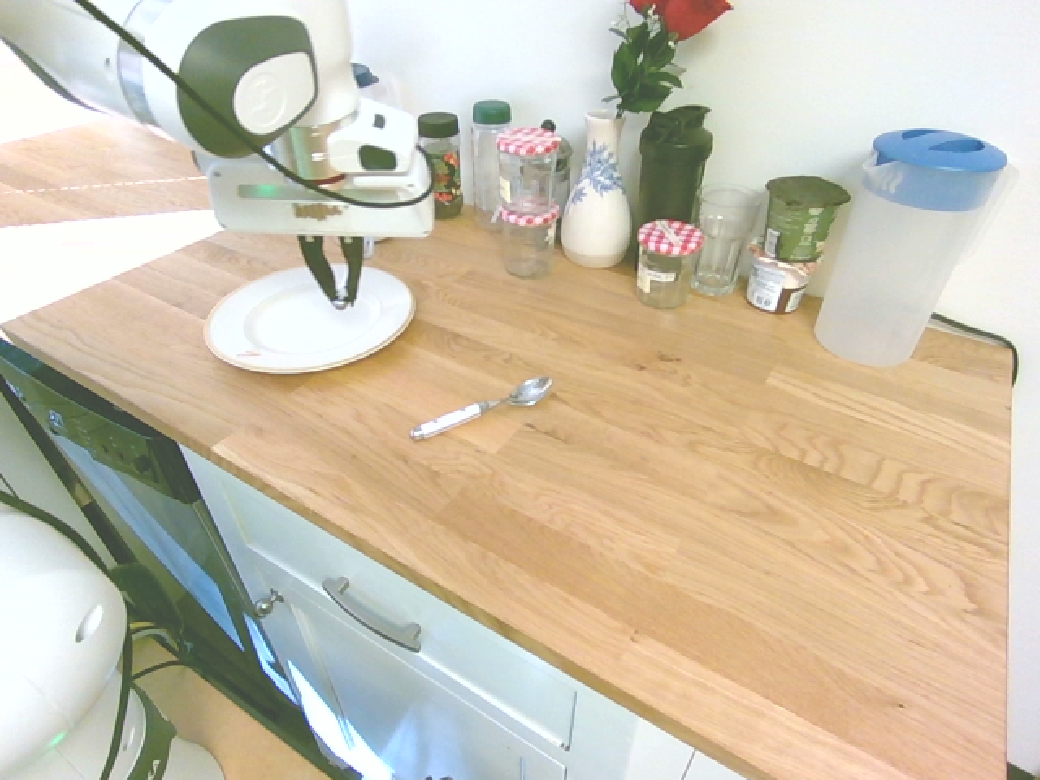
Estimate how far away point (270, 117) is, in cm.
41.7
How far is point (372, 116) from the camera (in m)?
0.53
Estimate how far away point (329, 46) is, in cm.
45.4
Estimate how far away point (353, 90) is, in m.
0.50
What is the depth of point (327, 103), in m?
0.48
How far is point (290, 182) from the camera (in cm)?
55.3
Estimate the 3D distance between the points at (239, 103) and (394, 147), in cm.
14.3
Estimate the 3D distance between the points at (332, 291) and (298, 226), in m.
0.09
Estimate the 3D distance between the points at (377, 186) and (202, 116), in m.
0.18
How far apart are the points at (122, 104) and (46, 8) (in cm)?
6.4
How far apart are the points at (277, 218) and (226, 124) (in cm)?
18.4
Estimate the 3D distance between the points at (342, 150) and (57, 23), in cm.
18.6
